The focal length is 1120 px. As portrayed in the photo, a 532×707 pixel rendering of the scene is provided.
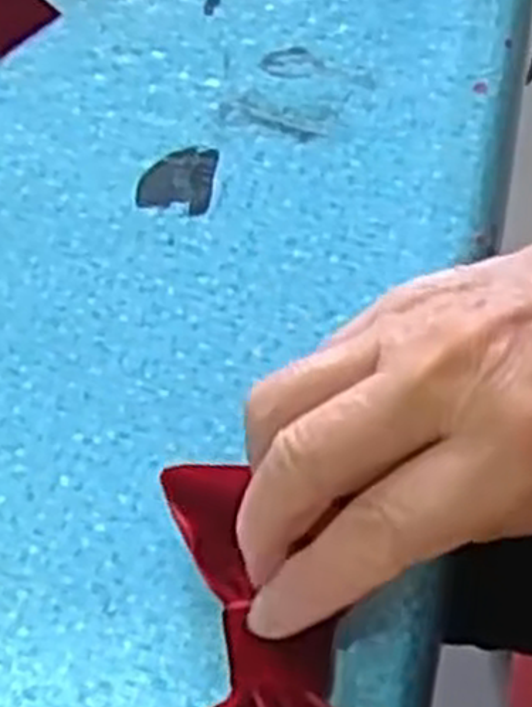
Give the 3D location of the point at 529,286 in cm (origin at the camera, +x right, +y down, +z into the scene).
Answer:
(6.9, -1.8, 29.1)

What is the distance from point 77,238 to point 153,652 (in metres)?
0.137

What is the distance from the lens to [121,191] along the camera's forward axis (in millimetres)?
383

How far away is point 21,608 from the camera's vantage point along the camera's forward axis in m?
0.334

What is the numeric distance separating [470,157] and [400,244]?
4.2cm

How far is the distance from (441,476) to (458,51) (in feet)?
0.633

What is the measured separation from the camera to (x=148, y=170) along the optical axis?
386 millimetres

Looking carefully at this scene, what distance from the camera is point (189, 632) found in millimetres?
330

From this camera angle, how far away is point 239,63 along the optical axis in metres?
0.401

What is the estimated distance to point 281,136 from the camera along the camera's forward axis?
1.277 ft

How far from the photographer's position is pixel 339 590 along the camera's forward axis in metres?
0.283

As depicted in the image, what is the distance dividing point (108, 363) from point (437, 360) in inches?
5.04

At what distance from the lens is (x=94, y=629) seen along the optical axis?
1.088 feet

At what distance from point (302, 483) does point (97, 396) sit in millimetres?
101

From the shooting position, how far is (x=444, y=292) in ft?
0.962

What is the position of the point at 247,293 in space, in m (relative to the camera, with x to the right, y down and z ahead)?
(-0.006, -0.020, 0.368)

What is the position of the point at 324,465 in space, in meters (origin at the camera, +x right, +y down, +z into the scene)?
(0.015, 0.027, 0.278)
